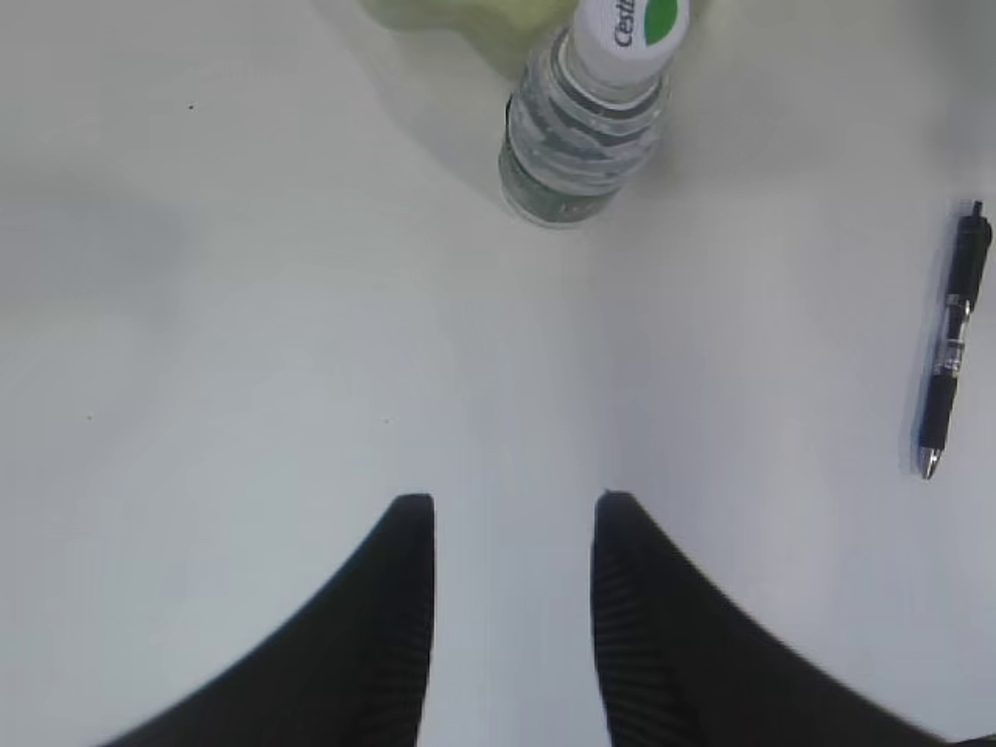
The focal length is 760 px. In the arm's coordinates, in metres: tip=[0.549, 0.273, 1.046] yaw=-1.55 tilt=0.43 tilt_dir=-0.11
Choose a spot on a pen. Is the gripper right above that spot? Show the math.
Pen: pixel (973, 241)
Going straight down, the gripper lands at: (475, 446)
Gap right in the picture ≈ 0.255 m
Gap up in the picture ≈ 0.107 m
Picture right, in the arm's axes = (cos(yaw), sin(yaw)) = (cos(-1.55), sin(-1.55)) = (0.021, -1.000)
Picture up, in the arm's axes = (-sin(yaw), cos(yaw)) = (1.000, 0.021)
Move = gap right × picture right + gap up × picture up = 0.255 × (0.021, -1.000) + 0.107 × (1.000, 0.021) = (0.112, -0.253) m
New position = tip + move = (0.549, 0.273) + (0.112, -0.253) = (0.661, 0.020) m
Distance to move = √(0.112² + (-0.253)²) = 0.277 m
Lined up (within 0.02 m)? 0.277 ≥ 0.02, so no
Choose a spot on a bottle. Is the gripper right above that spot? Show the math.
Bottle: pixel (589, 100)
Going straight down, the gripper lands at: (475, 446)
Gap right in the picture ≈ 0.033 m
Gap up in the picture ≈ 0.123 m
Picture right, in the arm's axes = (cos(yaw), sin(yaw)) = (cos(-1.55), sin(-1.55)) = (0.021, -1.000)
Picture up, in the arm's axes = (-sin(yaw), cos(yaw)) = (1.000, 0.021)
Move = gap right × picture right + gap up × picture up = 0.033 × (0.021, -1.000) + 0.123 × (1.000, 0.021) = (0.124, -0.030) m
New position = tip + move = (0.549, 0.273) + (0.124, -0.030) = (0.673, 0.243) m
Distance to move = √(0.124² + (-0.030)²) = 0.128 m
Lined up (within 0.02 m)? 0.128 ≥ 0.02, so no
